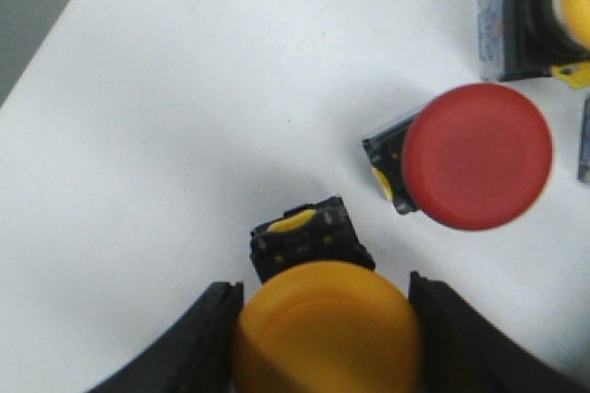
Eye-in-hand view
How far does the table seen at column 194, row 122 lie from the point of view of this shot? approx. 202 millimeters
How wide is the matte red mushroom button seen at column 475, row 155 from the gripper's point of view? approx. 37 millimeters
Do you think the matte red mushroom button seen at column 475, row 155 or the glossy round yellow push-button seen at column 325, row 366 is closer to the camera? the glossy round yellow push-button
